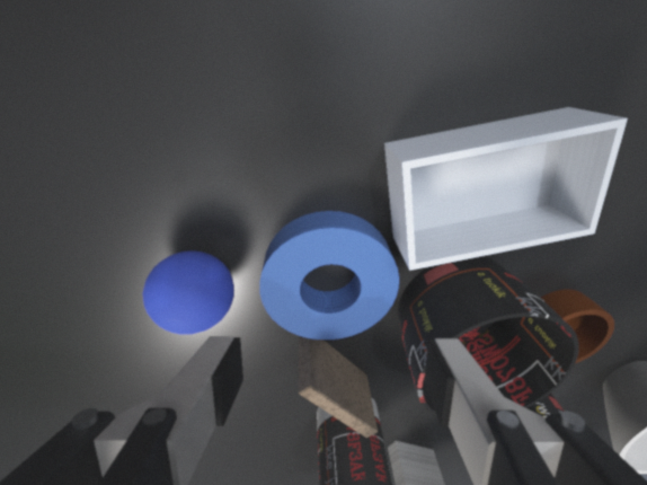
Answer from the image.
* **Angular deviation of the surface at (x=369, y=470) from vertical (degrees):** 0°
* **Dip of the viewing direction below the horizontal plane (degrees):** 60°
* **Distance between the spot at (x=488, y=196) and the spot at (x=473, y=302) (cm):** 5.6cm
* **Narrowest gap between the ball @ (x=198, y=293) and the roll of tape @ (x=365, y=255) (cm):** 1.2cm
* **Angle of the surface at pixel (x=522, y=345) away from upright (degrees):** 4°
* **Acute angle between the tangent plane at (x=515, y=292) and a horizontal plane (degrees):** 87°
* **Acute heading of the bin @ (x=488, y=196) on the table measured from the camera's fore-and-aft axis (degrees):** 84°
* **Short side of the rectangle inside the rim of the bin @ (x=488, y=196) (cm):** 4.5cm
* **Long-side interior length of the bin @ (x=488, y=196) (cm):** 8.2cm
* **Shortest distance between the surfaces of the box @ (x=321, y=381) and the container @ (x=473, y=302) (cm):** 4.1cm
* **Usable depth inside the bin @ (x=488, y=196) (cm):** 2.9cm
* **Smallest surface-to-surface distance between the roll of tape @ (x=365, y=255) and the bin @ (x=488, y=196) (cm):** 0.5cm
